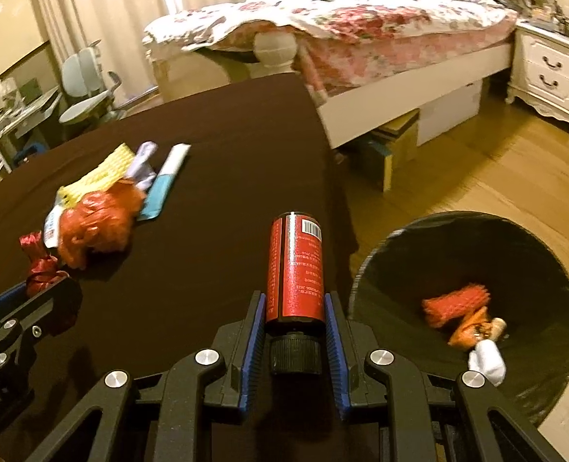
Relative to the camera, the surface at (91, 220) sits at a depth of seven inches.
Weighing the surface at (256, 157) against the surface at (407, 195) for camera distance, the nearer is the surface at (256, 157).
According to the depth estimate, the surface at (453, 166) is forty-two inches from the camera.
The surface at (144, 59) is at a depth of eighty-seven inches.
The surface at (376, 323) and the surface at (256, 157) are eight inches apart.
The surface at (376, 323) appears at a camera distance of twelve inches.
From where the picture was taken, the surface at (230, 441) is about four inches away.
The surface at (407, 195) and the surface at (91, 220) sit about forty inches from each other.
